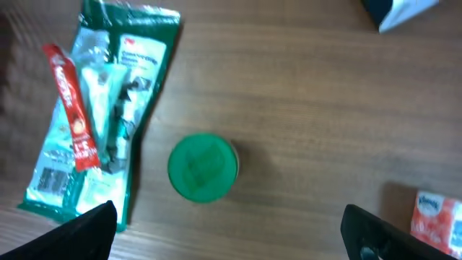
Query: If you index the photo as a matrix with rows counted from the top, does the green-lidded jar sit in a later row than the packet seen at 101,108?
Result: yes
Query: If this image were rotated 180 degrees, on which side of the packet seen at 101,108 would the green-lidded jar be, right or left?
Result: left
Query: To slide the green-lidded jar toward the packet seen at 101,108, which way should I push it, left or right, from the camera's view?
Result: left
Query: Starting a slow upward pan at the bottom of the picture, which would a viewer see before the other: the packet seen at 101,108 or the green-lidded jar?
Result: the green-lidded jar
